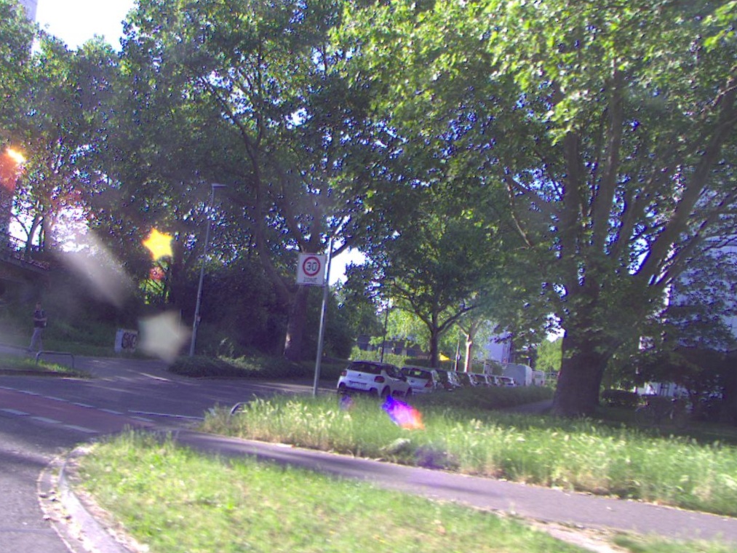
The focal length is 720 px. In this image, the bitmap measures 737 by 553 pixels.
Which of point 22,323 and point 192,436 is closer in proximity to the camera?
point 192,436

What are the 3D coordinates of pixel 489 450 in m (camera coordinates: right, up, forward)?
(1.57, -2.22, 9.76)

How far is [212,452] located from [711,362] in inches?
1448

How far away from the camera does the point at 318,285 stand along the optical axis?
14.1 m

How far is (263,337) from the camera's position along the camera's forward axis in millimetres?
53220

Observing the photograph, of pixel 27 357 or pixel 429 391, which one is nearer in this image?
pixel 27 357

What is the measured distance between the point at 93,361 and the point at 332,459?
17.7 meters

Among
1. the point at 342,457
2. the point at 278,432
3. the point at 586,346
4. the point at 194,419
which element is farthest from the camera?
the point at 586,346

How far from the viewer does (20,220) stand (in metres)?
52.0

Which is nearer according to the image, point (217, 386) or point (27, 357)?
point (27, 357)

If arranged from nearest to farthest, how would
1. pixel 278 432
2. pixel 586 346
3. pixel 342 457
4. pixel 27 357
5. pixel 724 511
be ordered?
pixel 724 511
pixel 342 457
pixel 278 432
pixel 27 357
pixel 586 346

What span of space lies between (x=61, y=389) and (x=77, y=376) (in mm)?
4640

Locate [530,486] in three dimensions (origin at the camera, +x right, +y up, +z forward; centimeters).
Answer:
(196, -250, 910)

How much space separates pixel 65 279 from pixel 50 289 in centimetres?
255

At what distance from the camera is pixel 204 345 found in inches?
1539

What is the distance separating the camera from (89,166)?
1612 inches

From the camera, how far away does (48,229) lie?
43556 mm

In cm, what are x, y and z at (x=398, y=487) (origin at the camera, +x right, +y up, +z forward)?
(31, -223, 788)

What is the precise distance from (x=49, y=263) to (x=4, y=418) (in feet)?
97.3

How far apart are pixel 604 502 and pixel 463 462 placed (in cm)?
189

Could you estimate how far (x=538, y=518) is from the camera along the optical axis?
23.7 ft

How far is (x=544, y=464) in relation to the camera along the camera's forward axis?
31.4 feet

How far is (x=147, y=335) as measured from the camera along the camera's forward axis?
1478 inches
